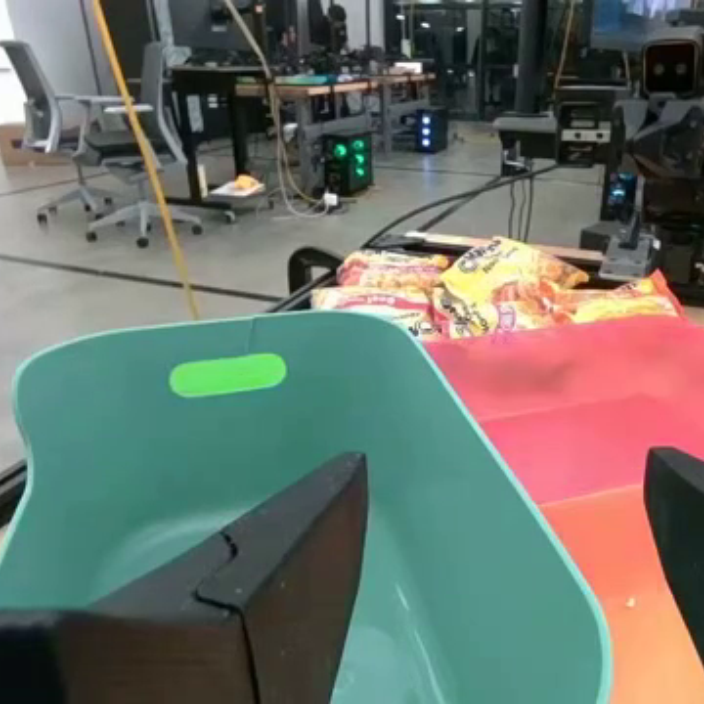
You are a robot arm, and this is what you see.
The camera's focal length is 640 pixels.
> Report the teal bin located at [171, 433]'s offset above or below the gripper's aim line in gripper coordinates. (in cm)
The up/down move of the end effector in its own frame that lines it up with the teal bin located at [171, 433] is 10.1 centimeters down.
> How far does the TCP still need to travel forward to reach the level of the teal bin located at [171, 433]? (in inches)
8.4 inches or so.
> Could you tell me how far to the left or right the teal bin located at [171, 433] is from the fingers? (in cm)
For the teal bin located at [171, 433]: 16.0 centimeters left.
